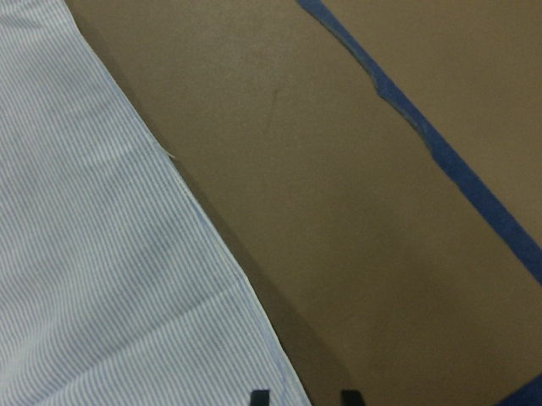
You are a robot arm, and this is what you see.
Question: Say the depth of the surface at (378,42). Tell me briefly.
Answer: Around 0.197m.

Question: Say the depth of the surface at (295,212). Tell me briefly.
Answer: Around 0.188m.

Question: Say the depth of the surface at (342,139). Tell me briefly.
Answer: Around 0.191m.

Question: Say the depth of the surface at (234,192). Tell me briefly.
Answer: Around 0.195m.

